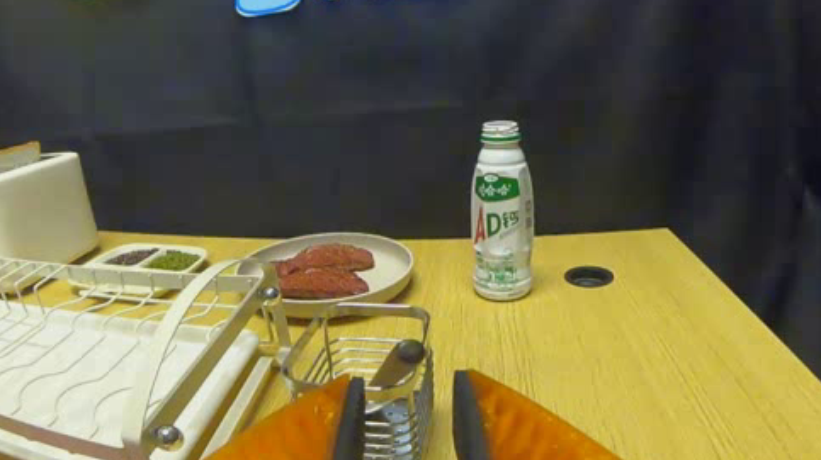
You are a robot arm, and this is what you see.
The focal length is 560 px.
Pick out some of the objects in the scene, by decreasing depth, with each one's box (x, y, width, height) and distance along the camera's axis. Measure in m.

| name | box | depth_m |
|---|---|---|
| white bowl | [246, 233, 169, 86] | 0.633 |
| white green bottle | [471, 121, 64, 179] | 0.516 |

